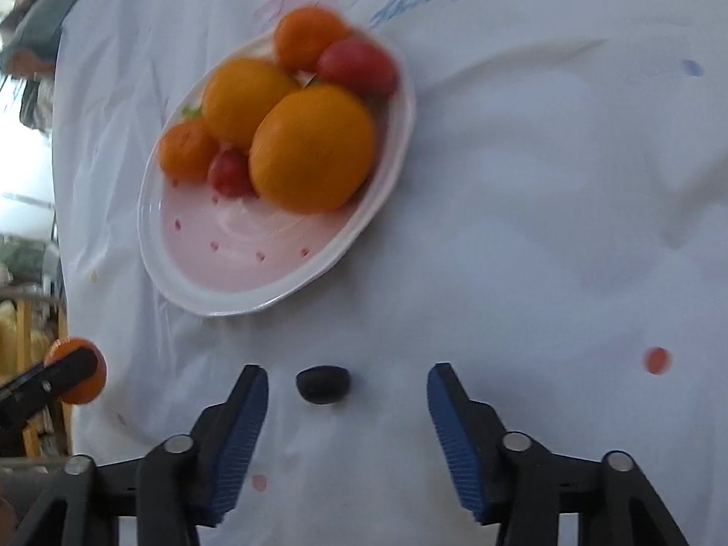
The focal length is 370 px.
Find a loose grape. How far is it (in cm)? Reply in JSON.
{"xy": [324, 384], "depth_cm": 15.4}
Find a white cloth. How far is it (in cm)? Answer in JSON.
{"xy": [572, 217], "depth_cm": 12.2}
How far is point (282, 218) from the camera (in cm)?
20.3
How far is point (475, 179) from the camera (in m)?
0.14
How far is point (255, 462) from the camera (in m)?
0.18
